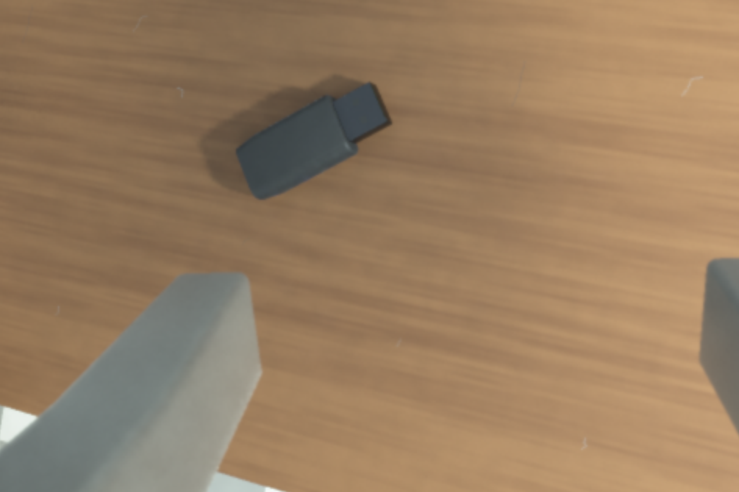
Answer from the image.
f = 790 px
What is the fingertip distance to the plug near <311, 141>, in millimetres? 122
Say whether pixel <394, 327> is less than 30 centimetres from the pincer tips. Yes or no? yes
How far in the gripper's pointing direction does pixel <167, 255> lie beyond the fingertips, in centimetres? 12.2
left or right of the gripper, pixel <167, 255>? left
